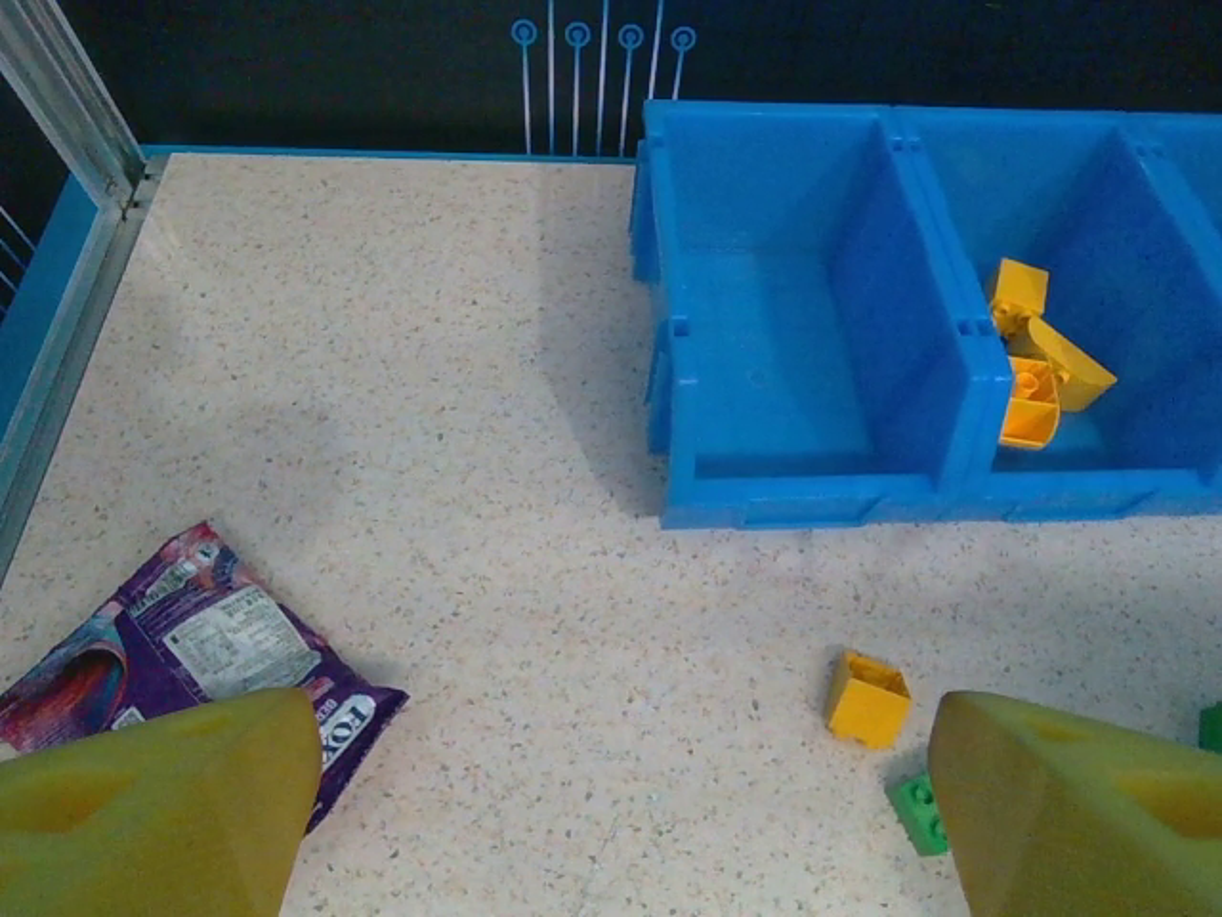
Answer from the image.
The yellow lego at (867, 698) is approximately 3.5 cm in width.
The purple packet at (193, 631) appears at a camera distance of 34.9 cm.
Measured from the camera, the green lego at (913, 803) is 34.4 cm away.
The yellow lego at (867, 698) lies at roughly 35.8 cm from the camera.
